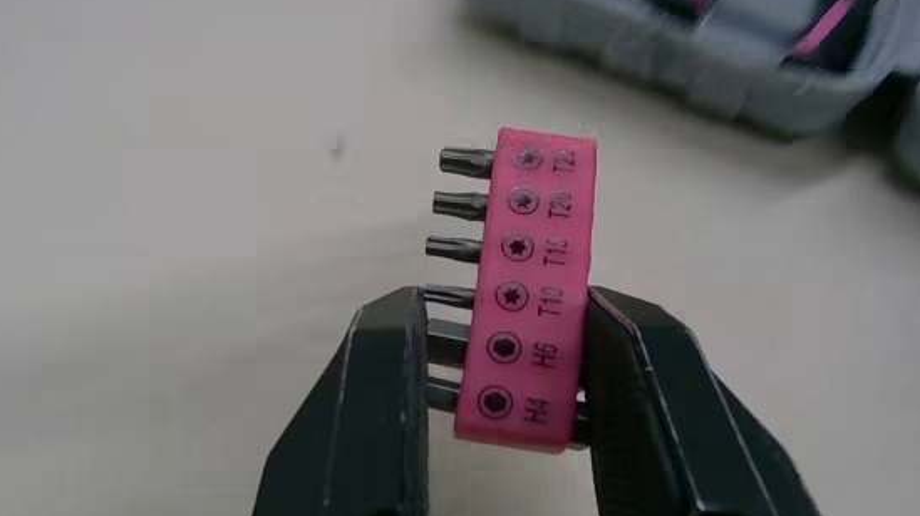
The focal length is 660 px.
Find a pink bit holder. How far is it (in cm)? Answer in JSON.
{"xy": [523, 280], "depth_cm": 9.6}
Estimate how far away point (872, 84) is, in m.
0.16
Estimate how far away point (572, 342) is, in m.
0.09
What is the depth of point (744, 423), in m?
0.06
